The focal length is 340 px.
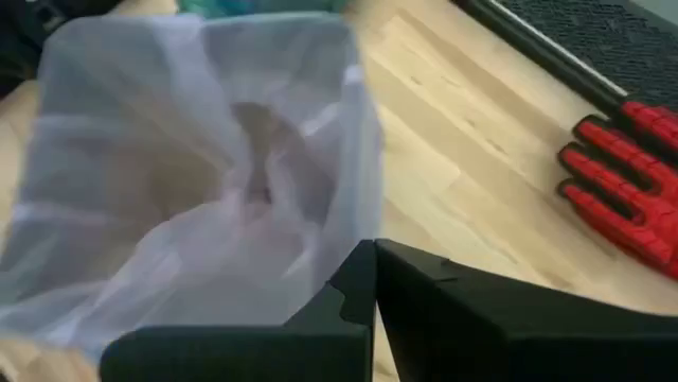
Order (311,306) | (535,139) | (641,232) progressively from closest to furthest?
(311,306)
(641,232)
(535,139)

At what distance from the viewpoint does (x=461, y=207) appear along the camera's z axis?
419mm

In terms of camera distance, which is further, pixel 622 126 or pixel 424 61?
pixel 424 61

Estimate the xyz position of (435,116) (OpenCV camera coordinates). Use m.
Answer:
(0.126, -0.101, 0.448)

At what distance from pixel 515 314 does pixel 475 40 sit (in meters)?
0.511

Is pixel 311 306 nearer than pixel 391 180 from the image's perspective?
Yes

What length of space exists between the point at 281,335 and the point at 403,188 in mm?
399

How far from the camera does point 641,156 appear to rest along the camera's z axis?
1.166ft

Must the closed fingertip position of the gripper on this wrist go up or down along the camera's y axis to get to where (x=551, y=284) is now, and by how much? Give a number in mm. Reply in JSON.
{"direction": "down", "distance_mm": 88}

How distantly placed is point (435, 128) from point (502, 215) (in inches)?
5.36

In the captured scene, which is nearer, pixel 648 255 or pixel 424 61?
pixel 648 255

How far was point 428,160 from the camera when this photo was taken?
434 mm

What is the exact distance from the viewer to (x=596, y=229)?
40.2cm

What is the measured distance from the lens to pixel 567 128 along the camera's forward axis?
43.9 cm

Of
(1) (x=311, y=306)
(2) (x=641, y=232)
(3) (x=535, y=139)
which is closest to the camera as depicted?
(1) (x=311, y=306)

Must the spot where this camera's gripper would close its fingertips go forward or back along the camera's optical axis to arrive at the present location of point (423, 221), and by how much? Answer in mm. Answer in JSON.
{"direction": "forward", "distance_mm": 307}

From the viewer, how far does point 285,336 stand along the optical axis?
1.44 inches

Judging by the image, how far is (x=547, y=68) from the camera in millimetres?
456

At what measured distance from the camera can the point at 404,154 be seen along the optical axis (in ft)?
1.434

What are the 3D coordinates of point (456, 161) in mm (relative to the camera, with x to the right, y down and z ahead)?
(147, -39, 433)

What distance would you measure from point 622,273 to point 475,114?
25.4 centimetres

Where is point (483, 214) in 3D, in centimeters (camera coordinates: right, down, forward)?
(17.5, 2.7, 41.6)

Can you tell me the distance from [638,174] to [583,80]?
0.509 ft

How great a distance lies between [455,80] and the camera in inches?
18.08

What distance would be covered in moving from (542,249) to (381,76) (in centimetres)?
29.7

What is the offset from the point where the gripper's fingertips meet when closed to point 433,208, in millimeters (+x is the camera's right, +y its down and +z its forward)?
(104, 0, 310)

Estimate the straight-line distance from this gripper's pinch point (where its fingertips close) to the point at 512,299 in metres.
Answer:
0.060
